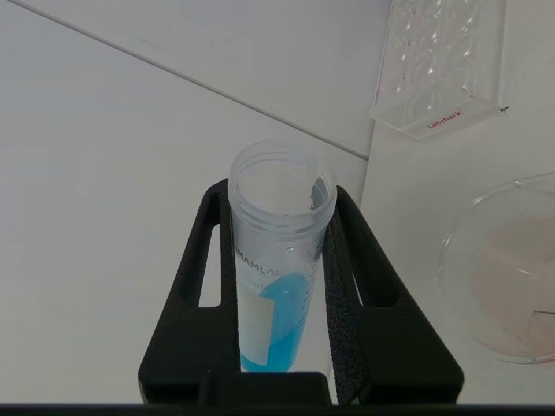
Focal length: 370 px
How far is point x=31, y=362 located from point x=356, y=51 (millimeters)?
528 mm.
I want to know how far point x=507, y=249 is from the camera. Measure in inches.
8.6 in.
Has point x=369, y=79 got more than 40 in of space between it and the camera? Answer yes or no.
No.
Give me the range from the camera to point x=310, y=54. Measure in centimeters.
49.0 cm.
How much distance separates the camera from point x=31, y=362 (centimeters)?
30.1 cm.
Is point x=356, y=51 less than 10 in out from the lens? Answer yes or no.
No.
